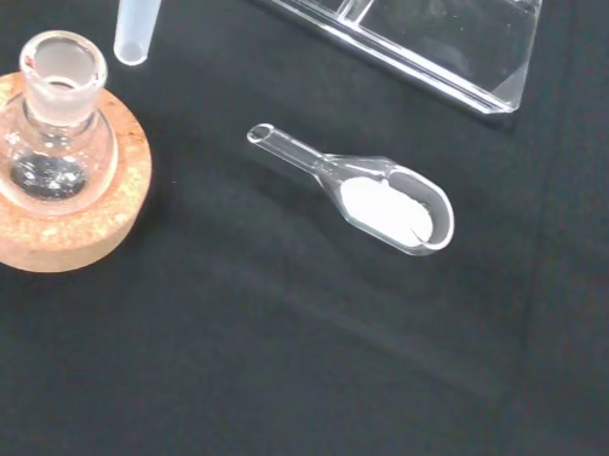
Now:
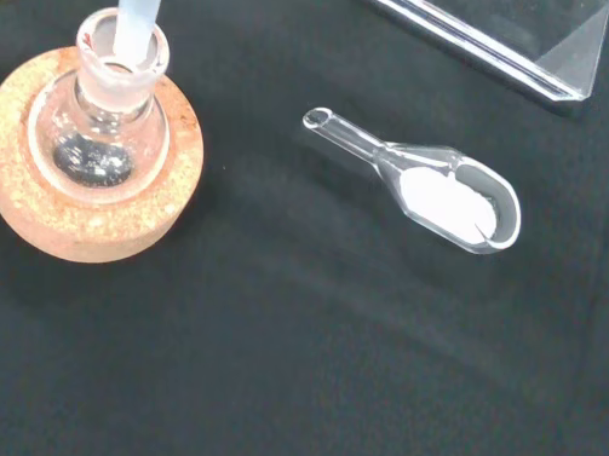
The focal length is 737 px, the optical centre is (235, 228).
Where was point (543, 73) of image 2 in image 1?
[473, 88]
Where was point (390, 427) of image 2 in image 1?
[338, 419]
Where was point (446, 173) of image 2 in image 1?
[380, 181]
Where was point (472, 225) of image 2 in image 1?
[408, 229]
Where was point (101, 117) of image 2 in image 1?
[51, 133]
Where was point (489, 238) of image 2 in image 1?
[425, 241]
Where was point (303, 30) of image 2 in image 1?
[247, 54]
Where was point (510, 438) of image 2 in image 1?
[453, 427]
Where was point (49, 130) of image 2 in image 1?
[3, 147]
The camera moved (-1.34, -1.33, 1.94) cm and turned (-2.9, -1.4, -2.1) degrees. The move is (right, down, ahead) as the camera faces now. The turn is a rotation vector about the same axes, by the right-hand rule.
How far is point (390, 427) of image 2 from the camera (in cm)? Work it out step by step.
Match in image 1: (338, 419)
Lens distortion: small
Without the rotation = (338, 419) rotated by (2.9, 1.4, 2.1) degrees = (349, 384)
Parallax in y = 384 - 427 = -43 px
Pixels from centre = 384 - 228 = 156 px
Depth = (focal length * move down - pixels from centre * move ahead) / parallax = (737 * (-1.33) - 156 * 1.94) / (-43) = (-980.21 - 302.64) / (-43) = -1282.85 / (-43) = 29.8 cm
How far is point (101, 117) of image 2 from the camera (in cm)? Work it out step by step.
Match in image 1: (51, 133)
Lens distortion: small
Without the rotation = (51, 133) rotated by (2.9, 1.4, 2.1) degrees = (73, 89)
Parallax in x = 73 - 101 = -28 px
Pixels from centre = 73 - 235 = -162 px
Depth = (focal length * move right - pixels from centre * move ahead) / parallax = (737 * (-1.34) - (-162) * 1.94) / (-28) = (-987.58 - (-314.28)) / (-28) = -673.3 / (-28) = 24.0 cm
